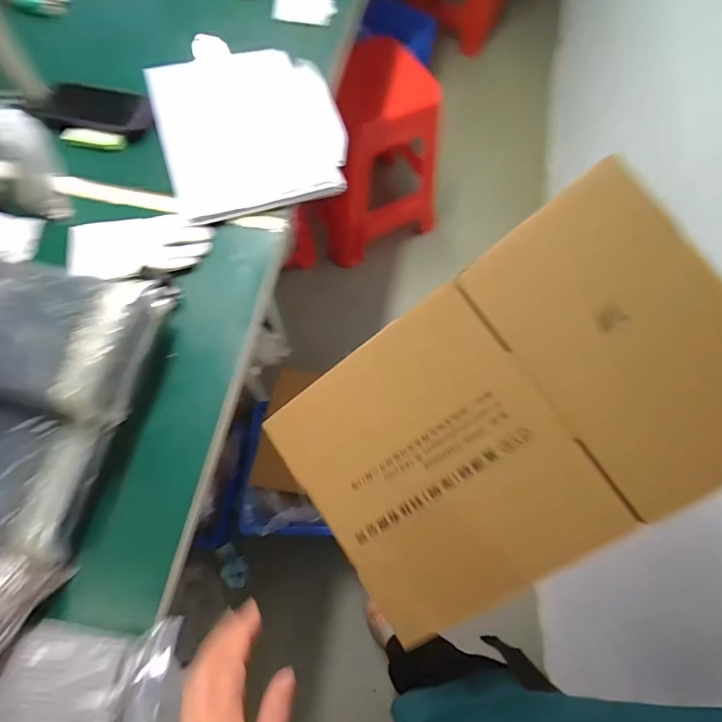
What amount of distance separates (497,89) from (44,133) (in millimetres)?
1434

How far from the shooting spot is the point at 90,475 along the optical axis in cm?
44.6

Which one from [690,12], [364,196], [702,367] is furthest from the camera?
[364,196]

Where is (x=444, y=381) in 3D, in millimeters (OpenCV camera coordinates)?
(80, 19, 406)

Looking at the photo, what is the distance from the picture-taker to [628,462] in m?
0.44

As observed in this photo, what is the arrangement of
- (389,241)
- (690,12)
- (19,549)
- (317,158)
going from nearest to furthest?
1. (19,549)
2. (317,158)
3. (690,12)
4. (389,241)

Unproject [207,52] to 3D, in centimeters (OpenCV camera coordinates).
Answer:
(-25.7, -51.7, 70.7)

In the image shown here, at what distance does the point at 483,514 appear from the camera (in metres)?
0.39

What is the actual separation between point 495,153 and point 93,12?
1267 mm

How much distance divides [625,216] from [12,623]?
25.75 inches

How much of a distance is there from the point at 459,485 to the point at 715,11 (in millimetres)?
837

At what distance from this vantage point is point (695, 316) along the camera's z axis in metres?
0.31

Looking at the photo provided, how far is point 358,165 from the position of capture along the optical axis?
1.22 metres

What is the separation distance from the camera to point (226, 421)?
505 mm

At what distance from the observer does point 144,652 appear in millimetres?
397

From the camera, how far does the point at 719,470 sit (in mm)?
375

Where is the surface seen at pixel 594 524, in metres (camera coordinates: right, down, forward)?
(0.205, 0.143, 0.369)

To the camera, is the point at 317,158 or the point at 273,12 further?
the point at 273,12

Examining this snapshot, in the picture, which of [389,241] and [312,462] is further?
[389,241]

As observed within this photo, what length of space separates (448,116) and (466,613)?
175.4cm

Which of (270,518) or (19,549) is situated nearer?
(19,549)

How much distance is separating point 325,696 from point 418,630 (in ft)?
2.80

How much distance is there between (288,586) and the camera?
3.685ft
